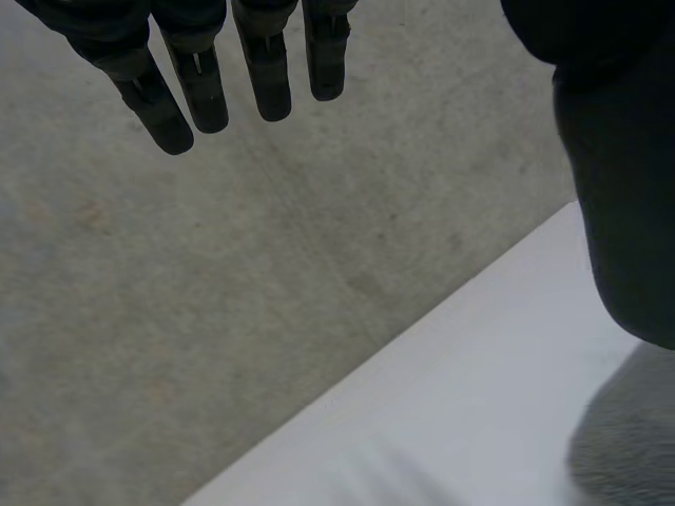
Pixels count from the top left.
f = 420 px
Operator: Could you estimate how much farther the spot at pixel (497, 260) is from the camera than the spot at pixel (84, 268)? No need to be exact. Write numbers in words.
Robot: sixteen centimetres
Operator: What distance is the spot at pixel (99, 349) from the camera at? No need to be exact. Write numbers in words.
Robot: fifty-six centimetres
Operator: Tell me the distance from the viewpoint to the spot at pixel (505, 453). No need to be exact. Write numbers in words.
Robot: thirty-three centimetres
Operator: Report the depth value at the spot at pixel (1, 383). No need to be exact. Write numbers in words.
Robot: fifty-three centimetres
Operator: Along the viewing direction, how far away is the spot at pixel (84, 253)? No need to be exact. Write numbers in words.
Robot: fifty-six centimetres
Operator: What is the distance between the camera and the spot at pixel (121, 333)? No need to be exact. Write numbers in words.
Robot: fifty-seven centimetres
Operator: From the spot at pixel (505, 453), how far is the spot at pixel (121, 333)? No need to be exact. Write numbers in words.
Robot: fifty centimetres
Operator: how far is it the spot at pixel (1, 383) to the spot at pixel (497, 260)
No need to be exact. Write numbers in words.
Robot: seventy-five centimetres
